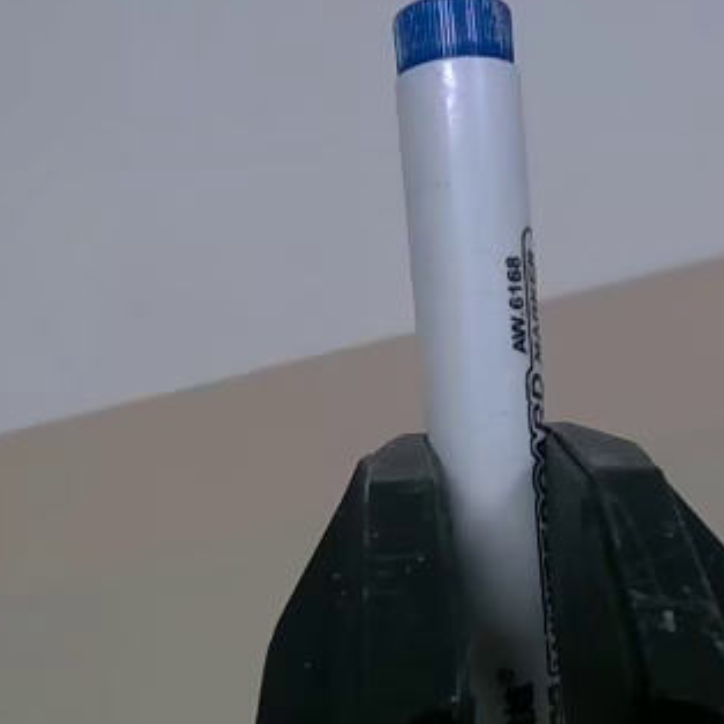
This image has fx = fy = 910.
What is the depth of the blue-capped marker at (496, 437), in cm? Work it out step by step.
Real span ≈ 1.2 cm
Edge pixels: (429, 443), (546, 434)
Apparent span = √((546 - 429)² + (443 - 434)²) = 117 px
Distance = focal length · real span / apparent span = 910 · 1.2 / 117 = 9.3 cm
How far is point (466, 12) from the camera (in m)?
0.09
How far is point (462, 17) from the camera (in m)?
0.09
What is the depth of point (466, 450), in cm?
9.1
